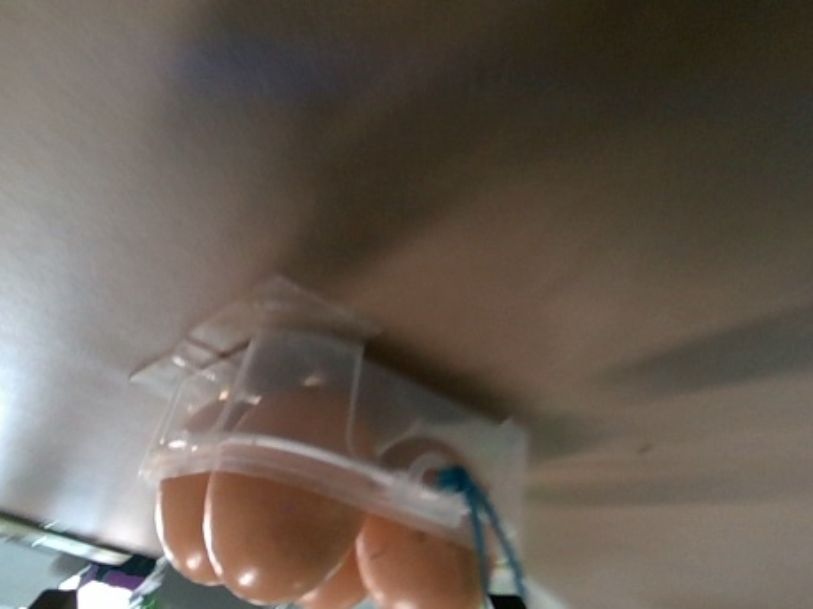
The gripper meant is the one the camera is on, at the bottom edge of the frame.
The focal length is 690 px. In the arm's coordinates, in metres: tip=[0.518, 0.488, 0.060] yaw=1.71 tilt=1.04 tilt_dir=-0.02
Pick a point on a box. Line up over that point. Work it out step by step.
Box: pixel (295, 444)
Spot straight below the gripper: (299, 571)
Gap right in the image ≈ -0.008 m
Gap up in the image ≈ 0.015 m
Image right, in the arm's axes = (cos(yaw), sin(yaw)) = (cos(1.71), sin(1.71)) = (-0.139, 0.990)
Image up, in the arm's axes = (-sin(yaw), cos(yaw)) = (-0.990, -0.139)
Move = gap right × image right + gap up × image up = -0.008 × (-0.139, 0.990) + 0.015 × (-0.990, -0.139) = (-0.014, -0.010) m
Goal = tip + move = (0.518, 0.488) + (-0.014, -0.010) = (0.504, 0.478) m
Length of the move = √((-0.014)² + (-0.010)²) = 0.017 m
Lined up already (within 0.02 m)? 0.017 < 0.02, so yes
